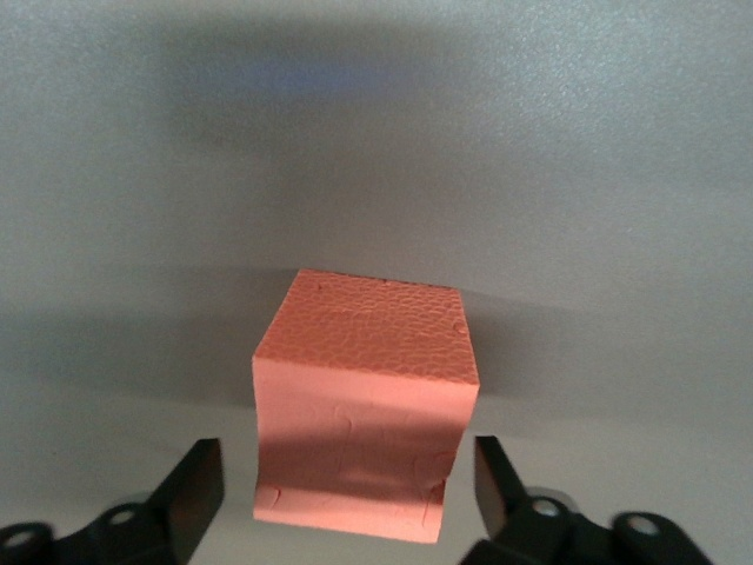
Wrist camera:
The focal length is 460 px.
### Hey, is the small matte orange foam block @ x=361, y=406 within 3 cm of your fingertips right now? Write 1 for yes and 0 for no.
0

